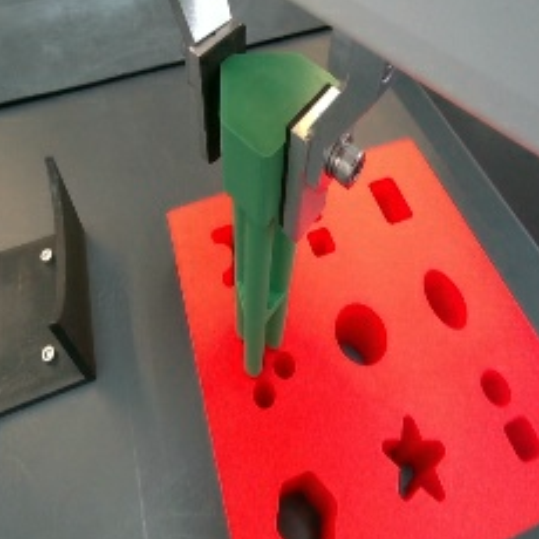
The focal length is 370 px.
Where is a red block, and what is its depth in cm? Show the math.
Pixel: (406, 348)
Endpoints: (204, 393), (531, 328)
Size in the image = sqrt((531 - 204)^2 + (393 - 328)^2) = 333 px
Actual size: about 22.8 cm
Distance = focal length * actual size / size in the image = 370 * 22.8 / 333 = 25.3 cm
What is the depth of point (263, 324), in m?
0.19
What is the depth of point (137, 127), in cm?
41.8
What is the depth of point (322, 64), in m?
0.47
